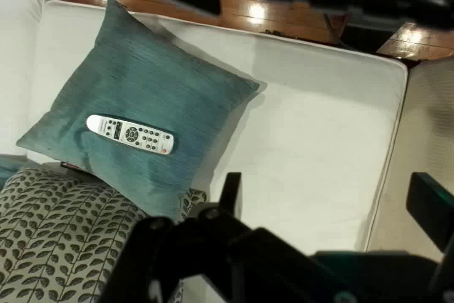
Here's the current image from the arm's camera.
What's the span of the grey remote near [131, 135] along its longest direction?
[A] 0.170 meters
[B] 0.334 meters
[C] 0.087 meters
[A]

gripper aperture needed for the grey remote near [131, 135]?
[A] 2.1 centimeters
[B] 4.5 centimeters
[B]

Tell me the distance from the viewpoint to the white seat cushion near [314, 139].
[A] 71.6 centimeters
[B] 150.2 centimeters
[A]

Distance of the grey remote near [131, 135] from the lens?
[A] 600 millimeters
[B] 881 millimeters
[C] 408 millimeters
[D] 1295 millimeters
[A]

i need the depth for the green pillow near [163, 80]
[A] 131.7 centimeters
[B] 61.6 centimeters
[B]

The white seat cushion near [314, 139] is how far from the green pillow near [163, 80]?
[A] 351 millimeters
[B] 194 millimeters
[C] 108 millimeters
[A]

